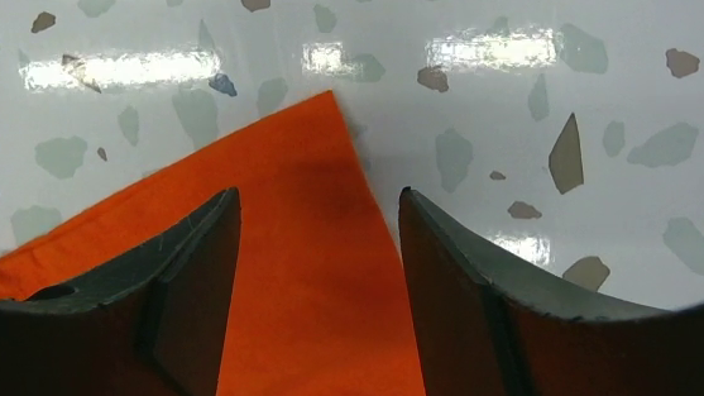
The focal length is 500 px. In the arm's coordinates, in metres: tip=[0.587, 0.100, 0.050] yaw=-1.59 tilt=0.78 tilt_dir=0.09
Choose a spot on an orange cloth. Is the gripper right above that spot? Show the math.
Orange cloth: at (321, 361)
Spot straight below the gripper: (327, 183)
Gap right in the image ≈ -0.004 m
Gap up in the image ≈ -0.070 m
Image right, in the arm's axes = (cos(yaw), sin(yaw)) = (cos(-1.59), sin(-1.59)) = (-0.019, -1.000)
Image up, in the arm's axes = (-sin(yaw), cos(yaw)) = (1.000, -0.019)
Move = gap right × image right + gap up × image up = -0.004 × (-0.019, -1.000) + (-0.070) × (1.000, -0.019) = (-0.070, 0.005) m
Goal = tip + move = (0.587, 0.100) + (-0.070, 0.005) = (0.517, 0.105) m
Distance to move = √((-0.070)² + 0.005²) = 0.070 m
Lined up (within 0.02 m)? 0.070 ≥ 0.02, so no
